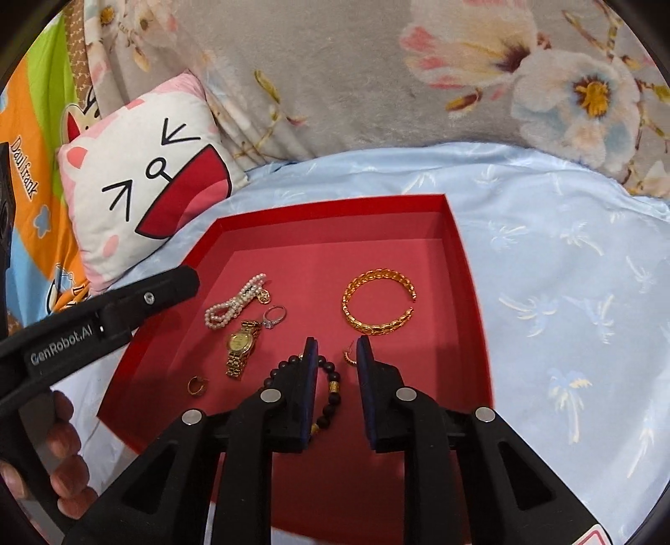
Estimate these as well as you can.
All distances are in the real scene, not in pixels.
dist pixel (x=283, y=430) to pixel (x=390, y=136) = 39.2 centimeters
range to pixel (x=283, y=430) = 6.7 centimeters
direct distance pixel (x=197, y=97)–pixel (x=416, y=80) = 40.7 centimeters
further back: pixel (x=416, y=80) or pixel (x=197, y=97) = pixel (x=197, y=97)
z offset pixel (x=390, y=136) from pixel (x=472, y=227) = 11.1 centimeters
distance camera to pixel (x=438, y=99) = 26.2 centimeters
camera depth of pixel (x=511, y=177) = 23.4 centimeters
